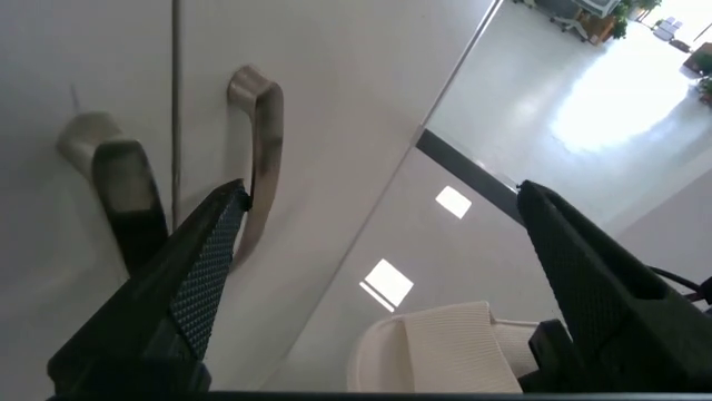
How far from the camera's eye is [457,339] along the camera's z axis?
0.905ft

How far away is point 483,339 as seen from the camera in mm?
274

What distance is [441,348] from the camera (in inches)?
10.73
